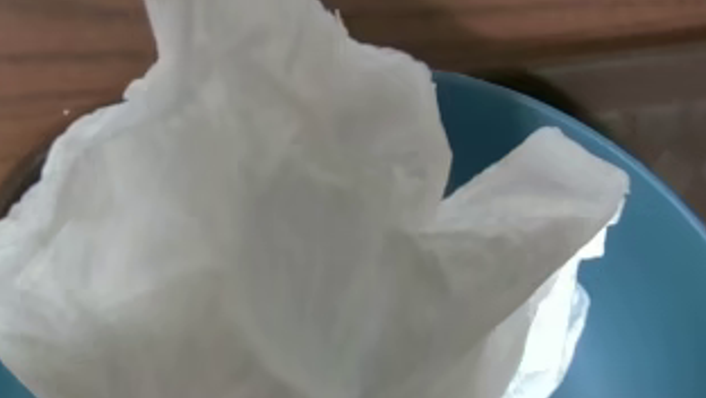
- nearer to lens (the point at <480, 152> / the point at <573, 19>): The point at <480, 152>.
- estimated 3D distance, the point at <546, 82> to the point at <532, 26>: 2.0 centimeters.
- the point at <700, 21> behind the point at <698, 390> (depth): 6.0 centimeters.
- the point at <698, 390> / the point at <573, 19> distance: 12.2 centimeters.
